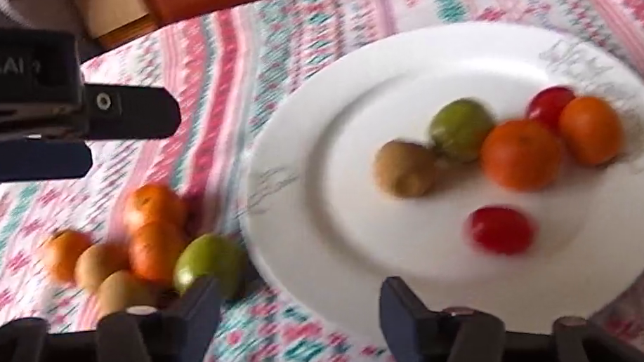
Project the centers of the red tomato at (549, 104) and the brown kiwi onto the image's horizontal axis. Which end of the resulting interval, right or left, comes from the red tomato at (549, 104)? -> Right
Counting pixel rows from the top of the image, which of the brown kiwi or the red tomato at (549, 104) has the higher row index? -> The brown kiwi
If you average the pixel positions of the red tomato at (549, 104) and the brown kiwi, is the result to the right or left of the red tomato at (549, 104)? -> Left
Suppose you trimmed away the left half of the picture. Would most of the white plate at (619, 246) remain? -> Yes
